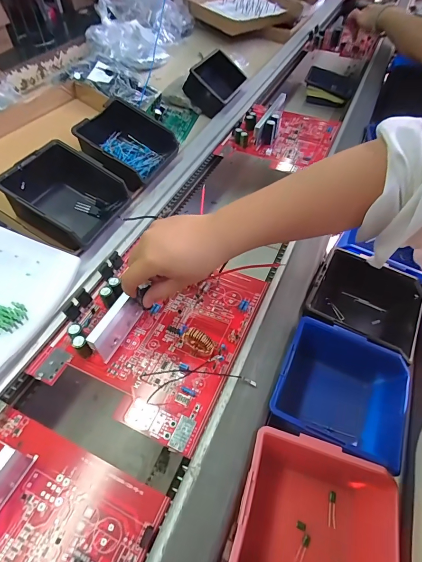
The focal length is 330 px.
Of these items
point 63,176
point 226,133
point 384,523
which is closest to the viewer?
point 384,523

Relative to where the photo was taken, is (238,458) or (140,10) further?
(140,10)

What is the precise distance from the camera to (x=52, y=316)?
1.248 feet

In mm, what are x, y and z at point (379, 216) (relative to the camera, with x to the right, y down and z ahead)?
(158, -61, 310)

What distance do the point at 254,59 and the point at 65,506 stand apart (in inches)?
47.11

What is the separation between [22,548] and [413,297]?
49.0 centimetres

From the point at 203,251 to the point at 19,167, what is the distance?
29.3cm

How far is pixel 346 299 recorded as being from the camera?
48.1 cm

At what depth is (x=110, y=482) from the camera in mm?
292

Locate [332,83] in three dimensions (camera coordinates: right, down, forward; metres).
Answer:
(0.365, -0.595, 0.997)

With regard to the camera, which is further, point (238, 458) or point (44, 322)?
point (44, 322)

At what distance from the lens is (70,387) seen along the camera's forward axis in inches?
17.88

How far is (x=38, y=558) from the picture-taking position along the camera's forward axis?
259 millimetres

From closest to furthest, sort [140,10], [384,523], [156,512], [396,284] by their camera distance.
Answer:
[156,512] < [384,523] < [396,284] < [140,10]

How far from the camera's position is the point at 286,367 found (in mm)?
341

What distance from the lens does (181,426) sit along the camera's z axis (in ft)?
1.055

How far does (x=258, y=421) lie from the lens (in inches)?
12.29

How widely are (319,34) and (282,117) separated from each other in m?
0.502

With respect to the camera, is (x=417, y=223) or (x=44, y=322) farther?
(x=44, y=322)

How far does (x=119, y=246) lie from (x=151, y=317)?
129mm

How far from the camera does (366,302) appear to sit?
1.551 feet

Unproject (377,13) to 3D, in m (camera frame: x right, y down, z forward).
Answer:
(0.419, -0.676, 0.833)

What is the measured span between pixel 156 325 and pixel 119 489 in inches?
6.50
